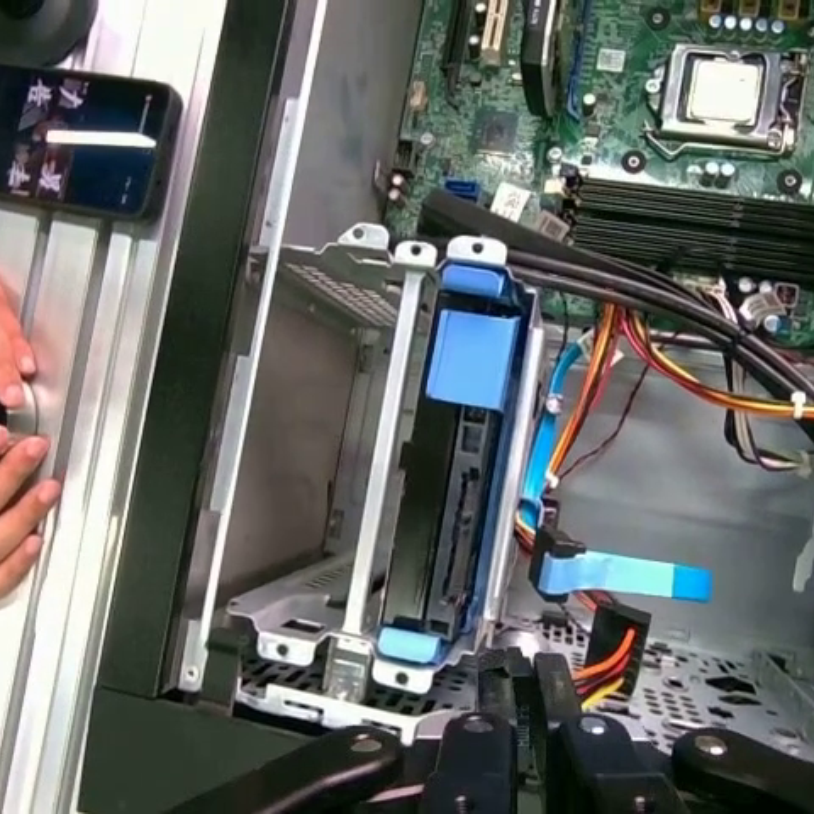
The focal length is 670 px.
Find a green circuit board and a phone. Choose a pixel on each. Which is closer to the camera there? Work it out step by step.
Green circuit board: at (479, 134), depth ≈ 34.3 cm
Phone: at (80, 143), depth ≈ 37.8 cm
Compare the depths: 34.3 < 37.8
Closer: green circuit board
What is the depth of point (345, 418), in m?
0.35
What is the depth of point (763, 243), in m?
0.32
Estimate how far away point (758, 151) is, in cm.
32.2
